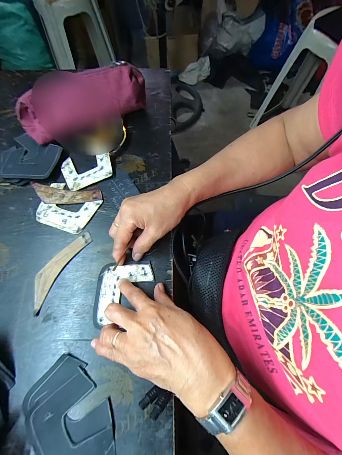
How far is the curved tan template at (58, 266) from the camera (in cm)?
32.5
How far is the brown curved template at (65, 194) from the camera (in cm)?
37.6
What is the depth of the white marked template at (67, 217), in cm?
36.7
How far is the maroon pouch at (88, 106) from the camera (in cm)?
40.9
